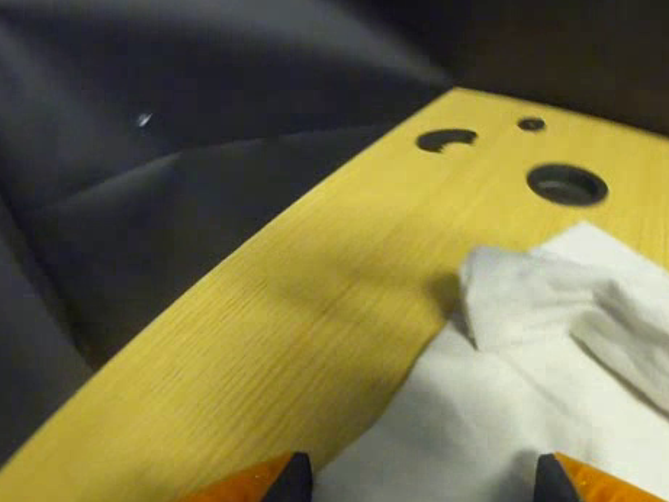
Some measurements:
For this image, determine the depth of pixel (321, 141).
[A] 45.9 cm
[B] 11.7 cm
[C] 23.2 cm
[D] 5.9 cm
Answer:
A
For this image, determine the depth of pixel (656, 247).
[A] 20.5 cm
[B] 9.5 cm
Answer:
A
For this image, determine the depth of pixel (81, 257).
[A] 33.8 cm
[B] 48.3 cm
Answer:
B
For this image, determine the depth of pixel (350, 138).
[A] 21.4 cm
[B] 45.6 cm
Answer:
B
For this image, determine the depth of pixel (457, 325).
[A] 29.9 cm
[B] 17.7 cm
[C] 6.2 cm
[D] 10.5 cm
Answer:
B
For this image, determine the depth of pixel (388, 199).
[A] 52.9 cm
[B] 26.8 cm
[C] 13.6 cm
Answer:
B
